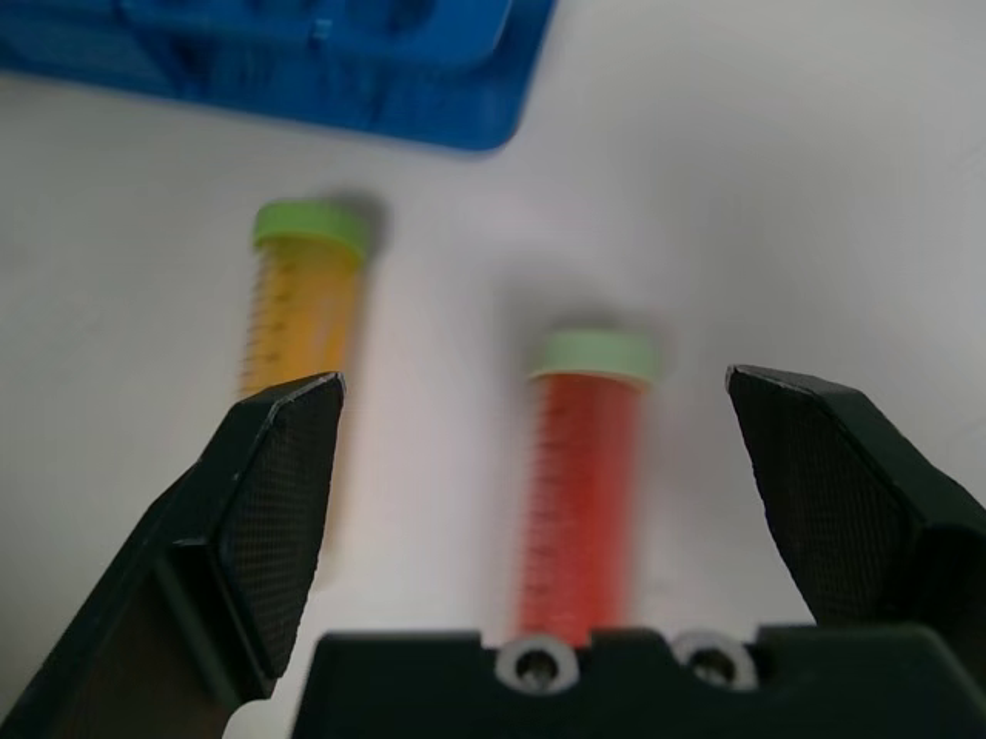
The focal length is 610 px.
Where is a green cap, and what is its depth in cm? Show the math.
Position in the image: (282, 219)
Opposite edges: (255, 218), (367, 234)
Size in the image = sqrt((367 - 255)^2 + (234 - 218)^2) = 113 px
Physical size ≈ 3.2 cm
Distance = focal length * physical size / size in the image = 610 * 3.2 / 113 = 17.3 cm
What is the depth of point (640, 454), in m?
0.170
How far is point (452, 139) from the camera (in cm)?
20.1
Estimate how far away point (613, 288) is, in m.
0.184
